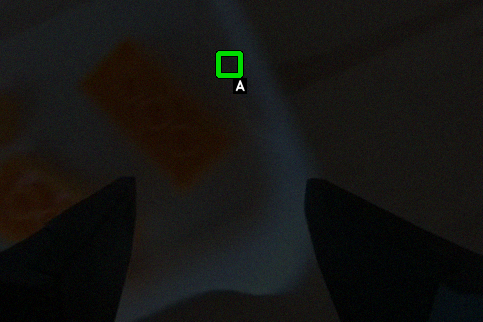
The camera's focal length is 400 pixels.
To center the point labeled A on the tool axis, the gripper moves 1 centimetre to the right and 2 centimetres up.
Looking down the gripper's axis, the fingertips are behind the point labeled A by 9 centimetres.
